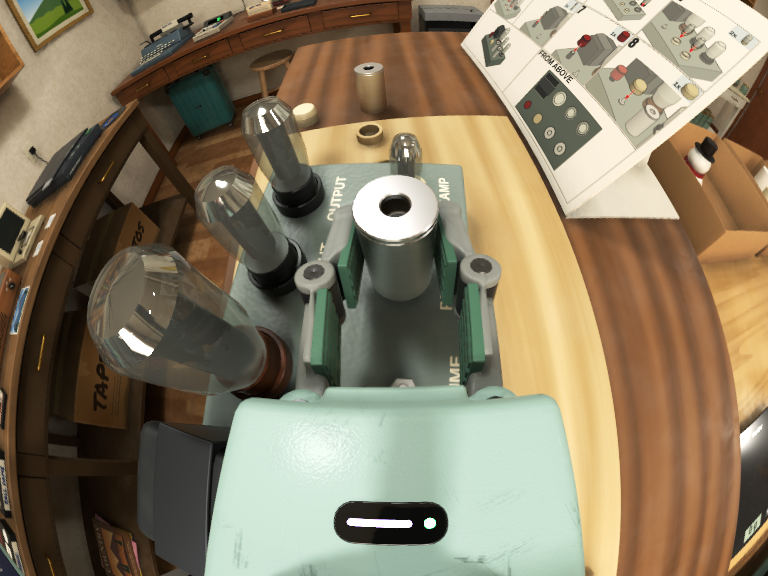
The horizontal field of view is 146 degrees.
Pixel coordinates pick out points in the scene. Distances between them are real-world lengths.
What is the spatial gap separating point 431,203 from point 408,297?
5.8 cm

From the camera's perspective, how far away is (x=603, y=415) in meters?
0.163

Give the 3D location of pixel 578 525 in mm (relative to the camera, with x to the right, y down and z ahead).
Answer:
(35, 42, 34)

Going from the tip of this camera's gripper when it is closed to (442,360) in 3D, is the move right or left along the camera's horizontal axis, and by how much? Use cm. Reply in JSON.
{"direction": "right", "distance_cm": 2.4}

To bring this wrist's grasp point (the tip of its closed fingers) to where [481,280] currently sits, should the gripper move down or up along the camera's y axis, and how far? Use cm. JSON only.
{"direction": "down", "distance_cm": 1.8}

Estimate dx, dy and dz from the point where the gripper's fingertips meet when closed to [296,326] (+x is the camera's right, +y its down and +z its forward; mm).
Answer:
(-55, 42, 29)

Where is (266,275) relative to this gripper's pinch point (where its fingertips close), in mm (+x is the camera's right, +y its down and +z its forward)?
(-70, 14, 19)

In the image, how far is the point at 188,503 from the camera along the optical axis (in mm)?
73

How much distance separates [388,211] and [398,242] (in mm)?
38

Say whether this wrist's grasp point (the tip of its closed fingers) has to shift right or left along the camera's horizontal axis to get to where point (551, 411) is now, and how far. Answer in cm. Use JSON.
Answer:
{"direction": "right", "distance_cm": 2.7}

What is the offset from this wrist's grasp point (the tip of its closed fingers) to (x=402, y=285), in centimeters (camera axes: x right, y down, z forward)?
(0.2, 2.0, 0.9)

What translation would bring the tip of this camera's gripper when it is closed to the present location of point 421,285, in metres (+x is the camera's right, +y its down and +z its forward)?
(0.013, 0.020, 0.017)

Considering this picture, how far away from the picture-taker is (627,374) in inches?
7.16

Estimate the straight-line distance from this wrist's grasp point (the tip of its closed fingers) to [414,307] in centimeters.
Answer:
4.3

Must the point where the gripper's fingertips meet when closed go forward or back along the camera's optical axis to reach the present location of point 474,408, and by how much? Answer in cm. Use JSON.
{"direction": "back", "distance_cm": 8.1}

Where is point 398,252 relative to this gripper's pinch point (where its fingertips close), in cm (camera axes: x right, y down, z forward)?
(-0.1, 0.7, -1.9)

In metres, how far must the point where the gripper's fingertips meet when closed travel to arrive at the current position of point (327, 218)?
0.077

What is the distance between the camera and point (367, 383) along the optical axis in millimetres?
147

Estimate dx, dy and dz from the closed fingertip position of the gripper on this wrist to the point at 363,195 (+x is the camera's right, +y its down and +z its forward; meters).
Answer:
(-0.015, -0.017, -0.016)

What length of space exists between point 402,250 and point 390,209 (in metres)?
0.034
